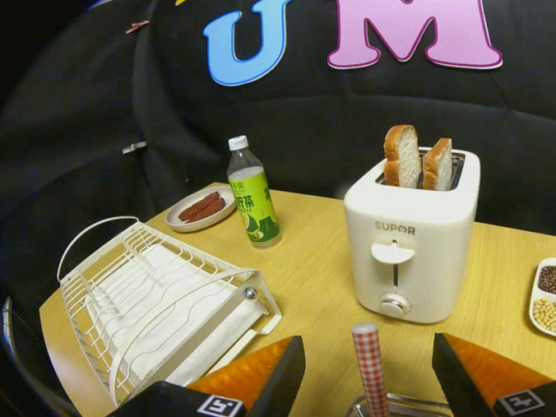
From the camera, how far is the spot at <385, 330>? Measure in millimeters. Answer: 248 mm.
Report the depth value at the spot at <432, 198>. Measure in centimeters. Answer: 19.5 cm.
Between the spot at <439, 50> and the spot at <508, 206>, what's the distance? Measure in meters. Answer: 0.392 m.
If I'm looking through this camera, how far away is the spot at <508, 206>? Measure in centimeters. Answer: 39.7 cm.
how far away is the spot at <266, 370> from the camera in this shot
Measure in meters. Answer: 0.101 m.
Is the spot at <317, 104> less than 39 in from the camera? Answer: Yep.
